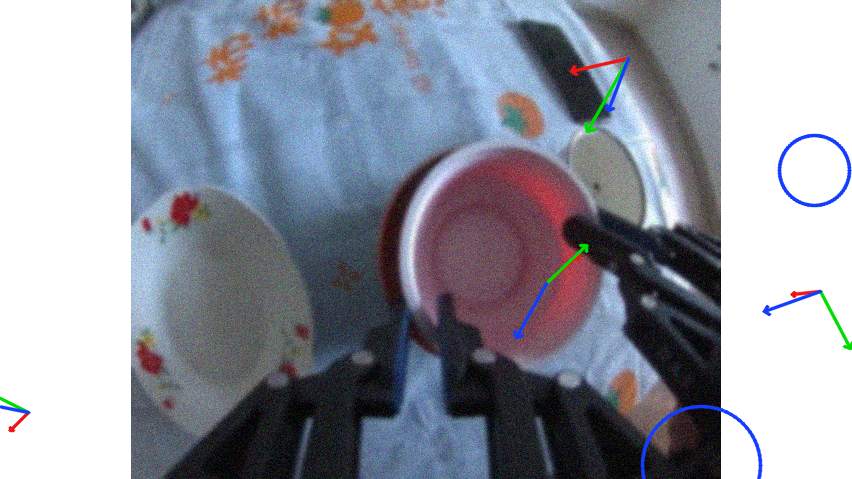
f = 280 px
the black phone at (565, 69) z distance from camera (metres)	0.257
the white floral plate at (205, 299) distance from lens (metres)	0.149
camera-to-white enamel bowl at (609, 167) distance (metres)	0.229
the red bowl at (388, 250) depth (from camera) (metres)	0.142
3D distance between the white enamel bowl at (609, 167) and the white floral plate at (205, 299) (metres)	0.372
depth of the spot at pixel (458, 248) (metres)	0.171
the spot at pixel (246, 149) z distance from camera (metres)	0.182
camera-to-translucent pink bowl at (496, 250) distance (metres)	0.174
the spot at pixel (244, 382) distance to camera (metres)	0.148
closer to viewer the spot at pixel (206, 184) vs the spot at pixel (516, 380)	spot at pixel (516, 380)
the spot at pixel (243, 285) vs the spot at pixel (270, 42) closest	spot at pixel (243, 285)
